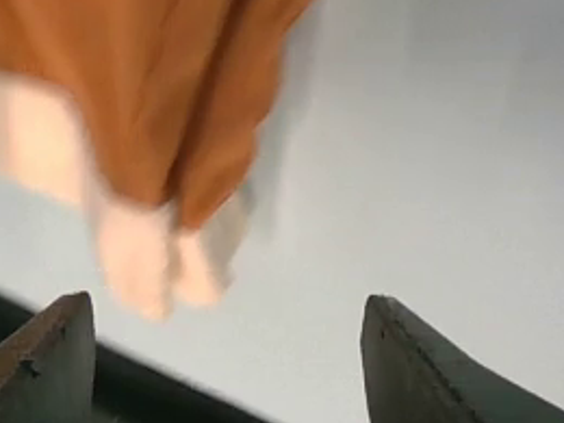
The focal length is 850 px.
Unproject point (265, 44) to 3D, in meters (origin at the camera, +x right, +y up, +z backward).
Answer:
(-0.004, 0.040, -0.203)

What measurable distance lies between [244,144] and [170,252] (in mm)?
43

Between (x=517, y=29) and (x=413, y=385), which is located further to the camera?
(x=517, y=29)

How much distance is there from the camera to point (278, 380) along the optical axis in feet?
0.957

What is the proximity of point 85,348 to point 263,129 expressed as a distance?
4.43 inches

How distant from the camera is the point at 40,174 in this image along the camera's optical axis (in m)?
0.272

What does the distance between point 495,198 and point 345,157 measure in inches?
1.58

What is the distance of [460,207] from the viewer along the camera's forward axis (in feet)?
0.718

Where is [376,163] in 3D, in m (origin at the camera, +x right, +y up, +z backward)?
(0.024, 0.013, -0.224)

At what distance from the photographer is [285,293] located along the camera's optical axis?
0.267 meters

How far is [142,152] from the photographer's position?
0.216m

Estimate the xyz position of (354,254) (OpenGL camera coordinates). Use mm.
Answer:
(20, -12, -245)

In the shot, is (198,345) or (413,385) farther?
(198,345)

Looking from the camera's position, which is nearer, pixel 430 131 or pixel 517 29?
pixel 517 29

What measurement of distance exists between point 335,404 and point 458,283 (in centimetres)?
7.5

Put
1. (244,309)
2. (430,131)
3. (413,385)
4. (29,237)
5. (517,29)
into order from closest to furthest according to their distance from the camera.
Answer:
(413,385)
(517,29)
(430,131)
(244,309)
(29,237)

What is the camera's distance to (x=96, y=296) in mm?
315

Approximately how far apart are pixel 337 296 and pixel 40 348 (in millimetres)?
156

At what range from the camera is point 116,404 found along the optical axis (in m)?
0.350

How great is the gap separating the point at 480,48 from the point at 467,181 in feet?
0.116

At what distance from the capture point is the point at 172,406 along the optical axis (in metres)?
0.333

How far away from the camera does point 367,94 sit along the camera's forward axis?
0.701ft

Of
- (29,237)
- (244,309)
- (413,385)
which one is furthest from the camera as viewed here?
(29,237)
